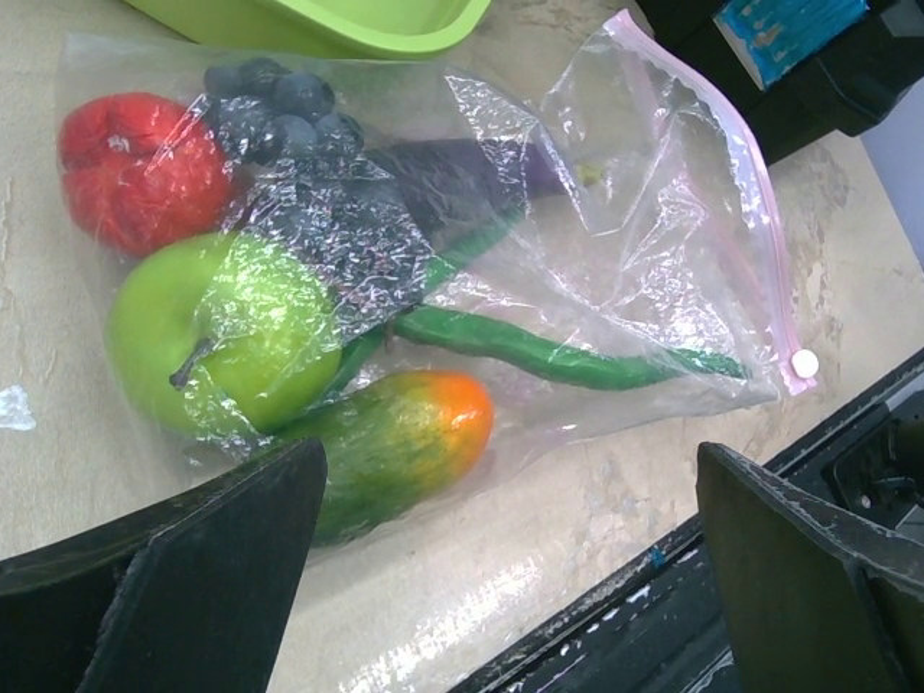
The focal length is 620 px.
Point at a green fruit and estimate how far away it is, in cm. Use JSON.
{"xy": [223, 342], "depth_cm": 20.8}
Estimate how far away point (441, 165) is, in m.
0.267
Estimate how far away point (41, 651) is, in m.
0.063
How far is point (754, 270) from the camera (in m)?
0.331
